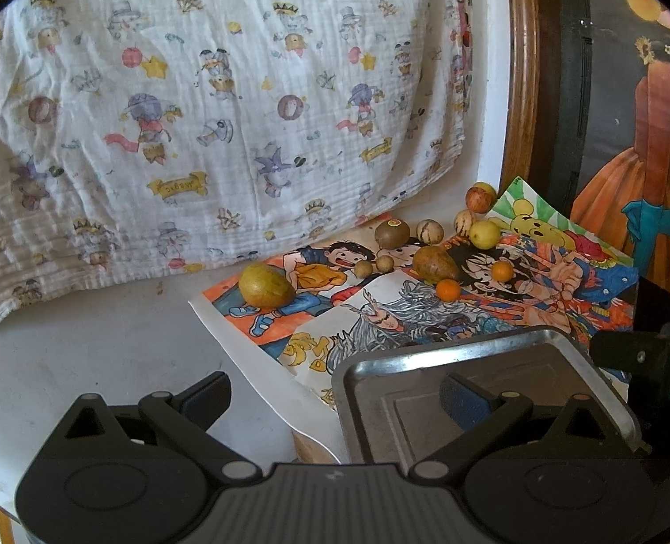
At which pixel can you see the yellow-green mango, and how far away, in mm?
x=265, y=290, 389 mm
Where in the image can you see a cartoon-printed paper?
x=531, y=293
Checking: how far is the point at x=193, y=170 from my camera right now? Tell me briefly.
Somewhere near 353 mm.
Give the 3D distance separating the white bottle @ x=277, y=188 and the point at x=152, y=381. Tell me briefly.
I don't see a white bottle.
